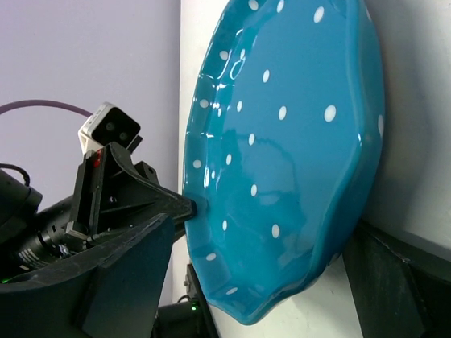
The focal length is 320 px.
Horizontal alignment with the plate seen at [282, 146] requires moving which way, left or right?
That's right.

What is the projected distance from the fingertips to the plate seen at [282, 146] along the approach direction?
I'd say 4.5 cm.

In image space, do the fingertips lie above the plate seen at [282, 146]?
No.

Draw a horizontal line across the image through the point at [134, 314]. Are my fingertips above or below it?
In the image, the fingertips are above the point at [134, 314].

